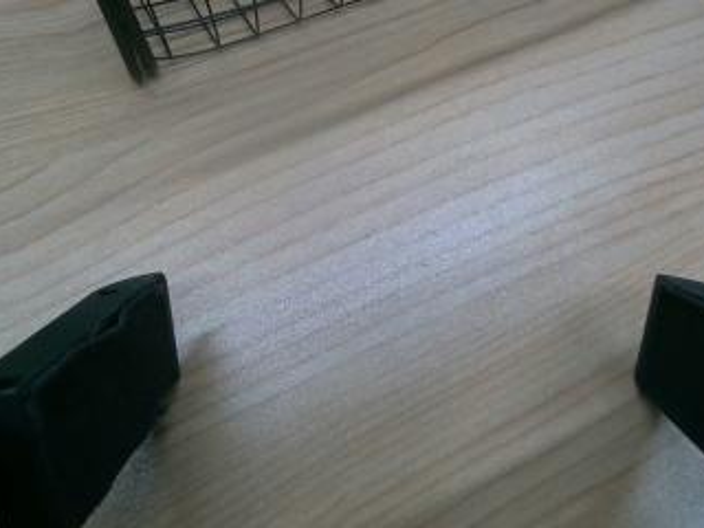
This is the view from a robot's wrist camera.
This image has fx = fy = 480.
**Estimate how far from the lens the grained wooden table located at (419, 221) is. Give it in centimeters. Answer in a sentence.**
Seen from the camera, the grained wooden table located at (419, 221) lies at a depth of 11.3 centimeters.

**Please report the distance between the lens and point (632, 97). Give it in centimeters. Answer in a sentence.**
Measured from the camera, point (632, 97) is 13.0 centimeters away.

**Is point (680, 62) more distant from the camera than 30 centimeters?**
Nope.

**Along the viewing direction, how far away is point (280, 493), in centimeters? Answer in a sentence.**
In this image, the depth of point (280, 493) is roughly 8.7 centimeters.

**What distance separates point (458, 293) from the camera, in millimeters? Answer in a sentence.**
In camera coordinates, point (458, 293) has a depth of 105 millimeters.

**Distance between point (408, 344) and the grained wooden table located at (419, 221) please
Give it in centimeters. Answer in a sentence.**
Going straight from point (408, 344) to the grained wooden table located at (419, 221) covers 3.0 centimeters.

